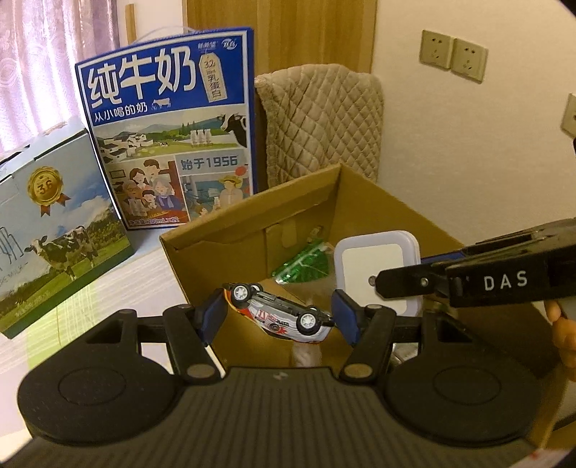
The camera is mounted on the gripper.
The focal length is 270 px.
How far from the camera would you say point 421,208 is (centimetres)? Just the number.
69.9
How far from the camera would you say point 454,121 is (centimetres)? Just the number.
50.9
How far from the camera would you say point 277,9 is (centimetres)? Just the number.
36.8
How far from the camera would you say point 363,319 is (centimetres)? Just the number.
10.0
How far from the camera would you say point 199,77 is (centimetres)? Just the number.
25.9
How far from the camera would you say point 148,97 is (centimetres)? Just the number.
26.3
